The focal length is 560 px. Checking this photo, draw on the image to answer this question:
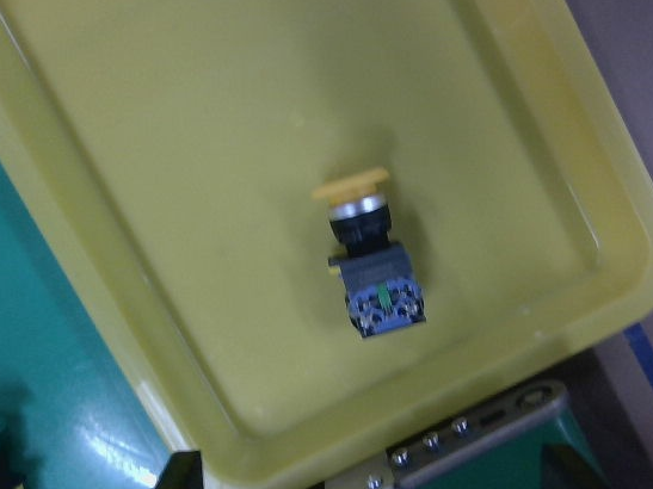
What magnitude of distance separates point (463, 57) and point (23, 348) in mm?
275

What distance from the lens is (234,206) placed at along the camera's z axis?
0.943ft

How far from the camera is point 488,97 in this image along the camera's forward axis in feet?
0.93

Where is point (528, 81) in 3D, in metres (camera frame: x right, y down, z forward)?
(0.100, -0.081, 0.278)

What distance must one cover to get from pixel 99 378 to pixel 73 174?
0.11 m

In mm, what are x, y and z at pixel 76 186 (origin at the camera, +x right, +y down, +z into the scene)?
(-124, -29, 277)

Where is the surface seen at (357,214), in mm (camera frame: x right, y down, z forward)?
(14, -14, 256)

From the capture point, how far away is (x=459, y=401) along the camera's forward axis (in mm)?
262

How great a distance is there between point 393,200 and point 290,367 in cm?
10.3

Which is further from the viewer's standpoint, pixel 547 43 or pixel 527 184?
pixel 527 184

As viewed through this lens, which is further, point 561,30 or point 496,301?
point 496,301

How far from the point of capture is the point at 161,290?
28.9cm

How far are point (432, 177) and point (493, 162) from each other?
32mm

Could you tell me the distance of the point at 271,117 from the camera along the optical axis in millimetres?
285

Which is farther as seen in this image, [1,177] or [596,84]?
[1,177]

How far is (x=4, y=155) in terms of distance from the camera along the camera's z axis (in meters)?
0.26

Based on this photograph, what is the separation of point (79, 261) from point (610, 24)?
11.27 inches

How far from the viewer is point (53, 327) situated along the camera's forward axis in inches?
11.50

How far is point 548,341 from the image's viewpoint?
0.26m

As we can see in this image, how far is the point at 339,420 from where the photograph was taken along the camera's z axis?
0.28 m

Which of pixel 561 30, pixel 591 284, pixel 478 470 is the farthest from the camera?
pixel 591 284

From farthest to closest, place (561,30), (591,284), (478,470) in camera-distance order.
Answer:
(591,284), (561,30), (478,470)

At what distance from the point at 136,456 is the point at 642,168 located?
0.29 metres
